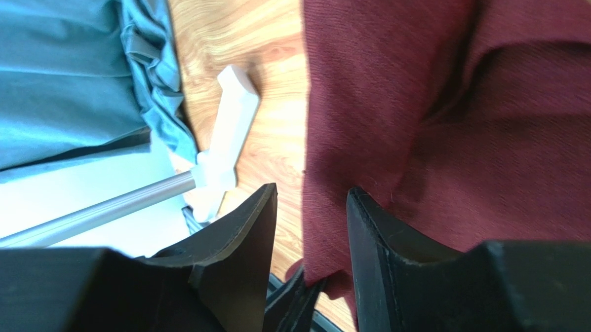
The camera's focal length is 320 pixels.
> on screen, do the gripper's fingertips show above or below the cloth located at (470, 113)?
below
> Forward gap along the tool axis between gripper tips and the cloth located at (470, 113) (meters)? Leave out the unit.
0.006
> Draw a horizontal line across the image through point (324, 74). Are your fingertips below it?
yes
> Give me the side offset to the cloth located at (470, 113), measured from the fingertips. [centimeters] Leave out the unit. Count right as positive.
+6.0
